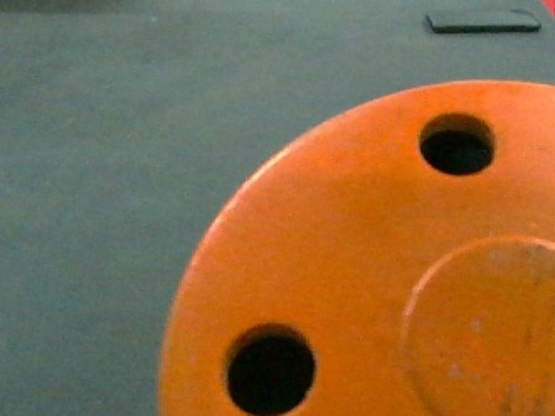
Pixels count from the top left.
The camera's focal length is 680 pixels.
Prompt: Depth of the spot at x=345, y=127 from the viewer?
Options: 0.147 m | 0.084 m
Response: 0.084 m

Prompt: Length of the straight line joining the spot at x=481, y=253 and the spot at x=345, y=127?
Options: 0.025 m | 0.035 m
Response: 0.025 m

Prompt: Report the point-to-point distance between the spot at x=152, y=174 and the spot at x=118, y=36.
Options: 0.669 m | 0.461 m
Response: 0.461 m

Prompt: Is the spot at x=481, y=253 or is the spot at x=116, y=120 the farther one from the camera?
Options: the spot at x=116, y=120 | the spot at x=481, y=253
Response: the spot at x=116, y=120

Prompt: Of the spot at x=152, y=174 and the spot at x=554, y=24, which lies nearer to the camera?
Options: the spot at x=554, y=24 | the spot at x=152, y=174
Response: the spot at x=152, y=174

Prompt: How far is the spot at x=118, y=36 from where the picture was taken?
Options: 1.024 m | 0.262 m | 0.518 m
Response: 1.024 m

